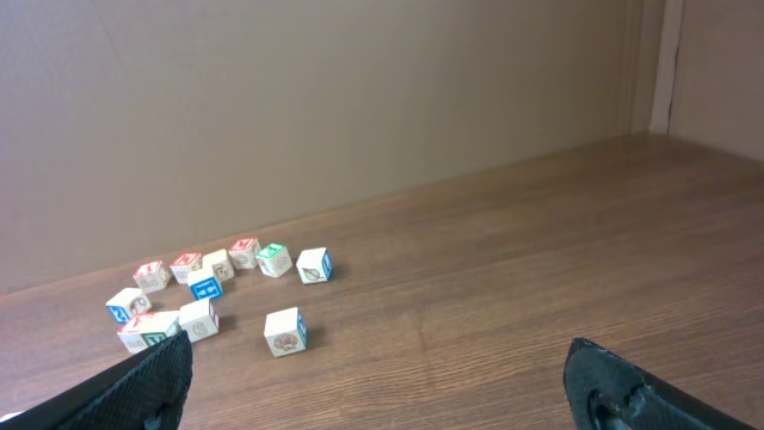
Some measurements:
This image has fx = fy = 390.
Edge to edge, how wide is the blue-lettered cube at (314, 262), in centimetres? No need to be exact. around 4 cm
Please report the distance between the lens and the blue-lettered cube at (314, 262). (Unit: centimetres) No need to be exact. around 44 cm
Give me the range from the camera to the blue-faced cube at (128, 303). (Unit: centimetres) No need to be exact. around 45 cm
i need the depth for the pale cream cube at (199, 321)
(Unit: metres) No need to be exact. around 0.40 m
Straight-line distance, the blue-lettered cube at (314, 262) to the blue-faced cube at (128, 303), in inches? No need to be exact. around 9 in
